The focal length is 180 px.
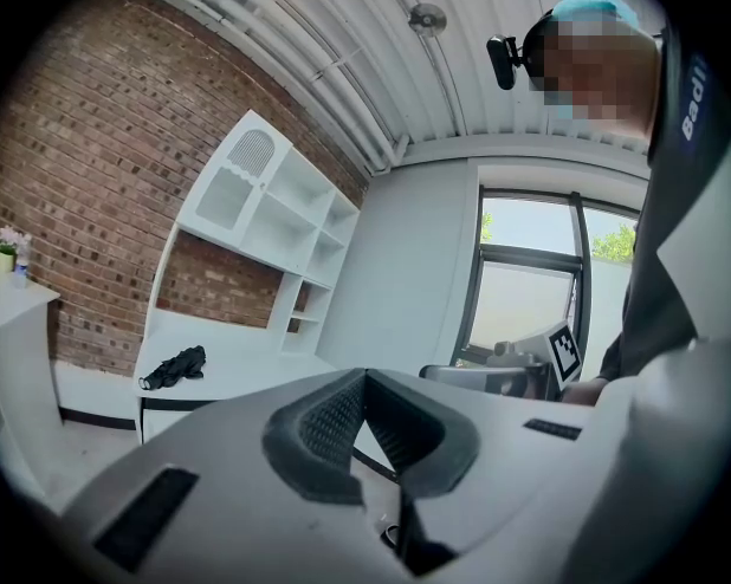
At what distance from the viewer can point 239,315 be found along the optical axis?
1037mm

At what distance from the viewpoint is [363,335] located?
138.0 centimetres

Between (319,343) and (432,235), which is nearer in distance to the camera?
(432,235)

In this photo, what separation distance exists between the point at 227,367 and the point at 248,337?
42.6 cm

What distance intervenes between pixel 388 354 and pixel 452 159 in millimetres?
1912

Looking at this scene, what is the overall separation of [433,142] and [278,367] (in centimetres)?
231.6

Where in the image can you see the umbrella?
(176, 365)

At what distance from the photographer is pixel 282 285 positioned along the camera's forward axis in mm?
1144

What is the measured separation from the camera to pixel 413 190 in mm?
1533

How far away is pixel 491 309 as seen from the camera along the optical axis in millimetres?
1248

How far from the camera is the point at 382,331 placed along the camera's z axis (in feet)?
4.308

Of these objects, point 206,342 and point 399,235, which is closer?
point 206,342

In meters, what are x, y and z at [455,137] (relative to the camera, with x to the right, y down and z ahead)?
(0.897, -1.519, 1.295)

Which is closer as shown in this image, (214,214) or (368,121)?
(214,214)

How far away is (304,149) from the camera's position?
114.9 centimetres

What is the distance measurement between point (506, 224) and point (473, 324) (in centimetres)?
93.7

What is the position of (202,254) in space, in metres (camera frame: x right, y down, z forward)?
(-0.924, -0.204, 0.791)

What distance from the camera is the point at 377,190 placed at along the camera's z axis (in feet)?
5.774
